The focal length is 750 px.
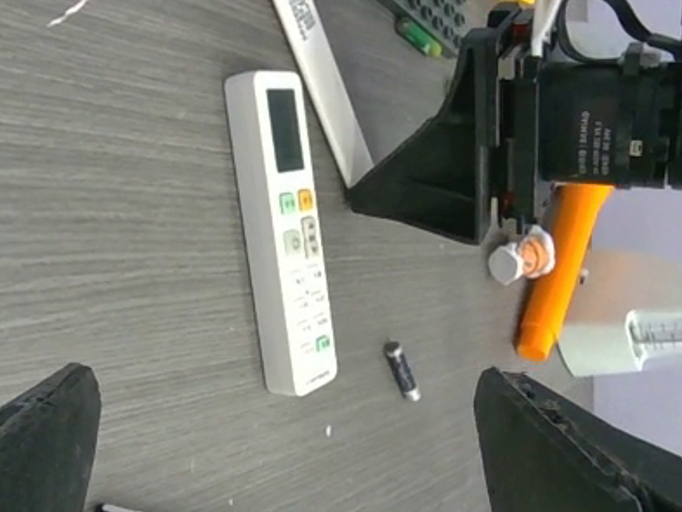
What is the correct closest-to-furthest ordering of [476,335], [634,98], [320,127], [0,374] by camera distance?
1. [0,374]
2. [634,98]
3. [320,127]
4. [476,335]

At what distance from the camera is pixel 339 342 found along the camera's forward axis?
1.350 feet

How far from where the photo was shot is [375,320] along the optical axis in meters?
0.446

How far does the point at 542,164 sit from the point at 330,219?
118mm

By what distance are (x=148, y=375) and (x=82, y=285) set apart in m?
0.048

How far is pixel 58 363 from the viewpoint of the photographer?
0.261 metres

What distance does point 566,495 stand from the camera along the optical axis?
0.101 m

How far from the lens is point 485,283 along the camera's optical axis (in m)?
0.584

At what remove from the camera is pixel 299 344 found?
349mm

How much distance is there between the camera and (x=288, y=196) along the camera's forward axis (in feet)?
1.128

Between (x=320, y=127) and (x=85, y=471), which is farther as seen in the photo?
(x=320, y=127)

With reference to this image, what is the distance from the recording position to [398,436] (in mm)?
463

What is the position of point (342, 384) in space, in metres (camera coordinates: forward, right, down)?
(0.413, 0.001, 0.071)

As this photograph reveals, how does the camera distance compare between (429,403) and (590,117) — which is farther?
(429,403)

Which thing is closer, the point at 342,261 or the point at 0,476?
the point at 0,476

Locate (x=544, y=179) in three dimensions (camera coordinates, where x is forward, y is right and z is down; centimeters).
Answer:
(35.4, 9.4, -3.5)

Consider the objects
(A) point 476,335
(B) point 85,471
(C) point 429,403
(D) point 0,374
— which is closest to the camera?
(B) point 85,471

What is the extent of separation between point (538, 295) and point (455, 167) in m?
0.300

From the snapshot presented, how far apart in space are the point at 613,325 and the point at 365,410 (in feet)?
1.148

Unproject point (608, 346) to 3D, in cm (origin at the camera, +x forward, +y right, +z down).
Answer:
(71.1, 25.1, 8.6)

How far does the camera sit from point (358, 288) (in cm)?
42.9

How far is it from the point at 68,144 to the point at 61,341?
0.232ft

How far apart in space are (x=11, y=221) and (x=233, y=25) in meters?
0.149
